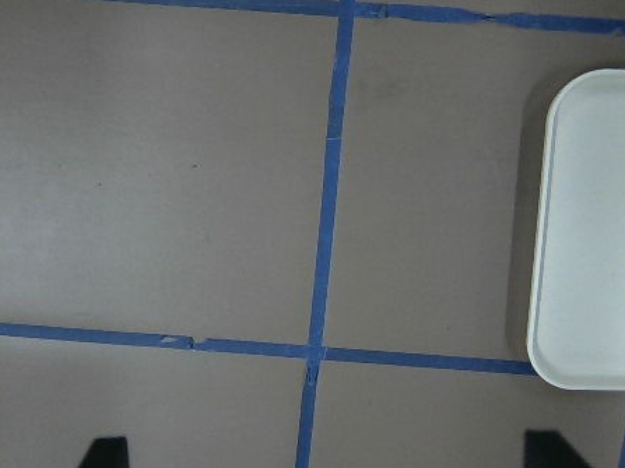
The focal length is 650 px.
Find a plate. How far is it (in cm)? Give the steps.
Location: (617, 319)
Edges: (622, 70), (622, 389)
Apparent span = 389 − 70 = 319 px
Real span ≈ 22.3 cm
Depth = focal length × real span ÷ apparent span = 650 × 22.3 ÷ 319 = 45.4 cm
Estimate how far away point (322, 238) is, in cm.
45.2
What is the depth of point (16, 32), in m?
0.429
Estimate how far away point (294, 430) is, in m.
0.481
